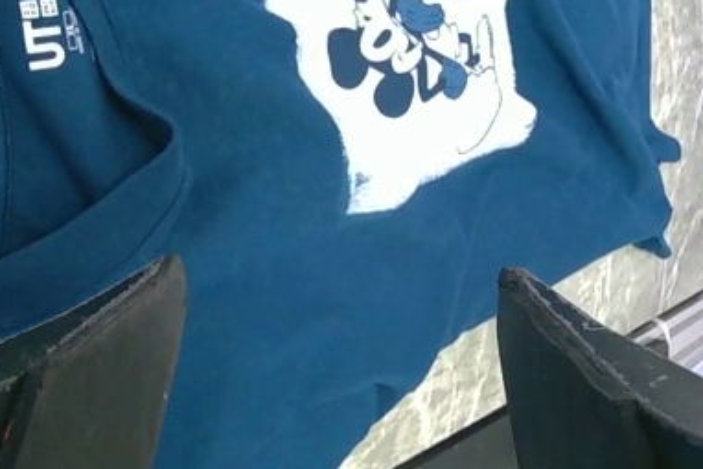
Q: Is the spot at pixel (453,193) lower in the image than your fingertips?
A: no
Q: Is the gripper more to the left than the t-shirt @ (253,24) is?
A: no
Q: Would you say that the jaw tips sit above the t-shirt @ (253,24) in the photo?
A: no
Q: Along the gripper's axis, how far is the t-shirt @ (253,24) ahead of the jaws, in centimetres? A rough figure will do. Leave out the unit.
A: 16
